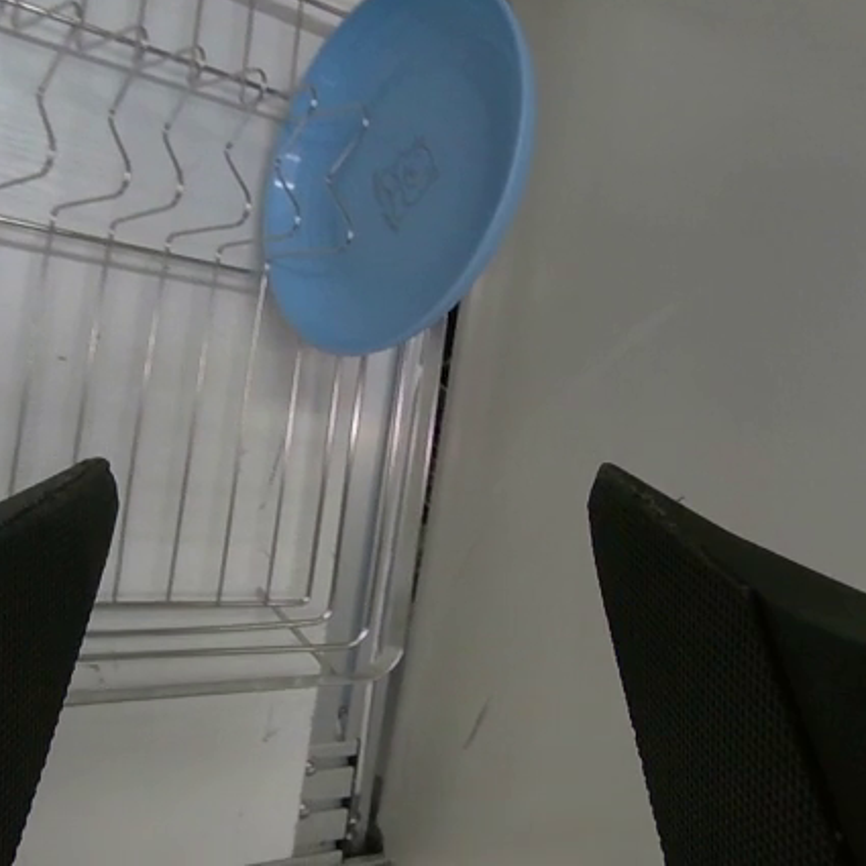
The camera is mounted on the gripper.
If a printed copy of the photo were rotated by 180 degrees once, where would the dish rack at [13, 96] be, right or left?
Right.
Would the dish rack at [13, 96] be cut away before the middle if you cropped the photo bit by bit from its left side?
Yes.
